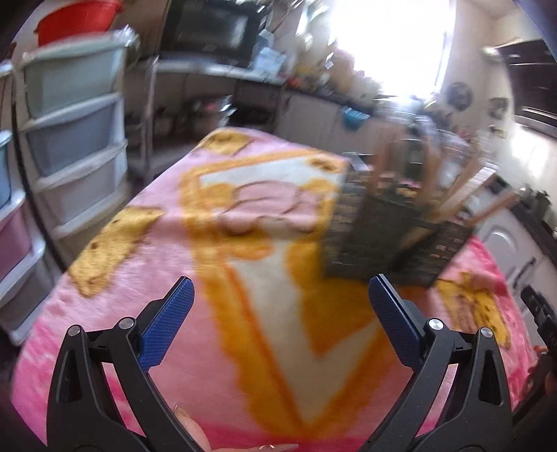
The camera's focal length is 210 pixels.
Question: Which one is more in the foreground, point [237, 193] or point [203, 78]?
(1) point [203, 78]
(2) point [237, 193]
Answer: 2

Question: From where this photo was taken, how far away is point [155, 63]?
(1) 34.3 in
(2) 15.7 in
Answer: 2

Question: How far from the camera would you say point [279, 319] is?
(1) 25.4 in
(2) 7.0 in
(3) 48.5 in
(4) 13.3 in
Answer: 2

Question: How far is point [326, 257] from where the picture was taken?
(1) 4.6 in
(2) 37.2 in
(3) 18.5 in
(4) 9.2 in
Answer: 4

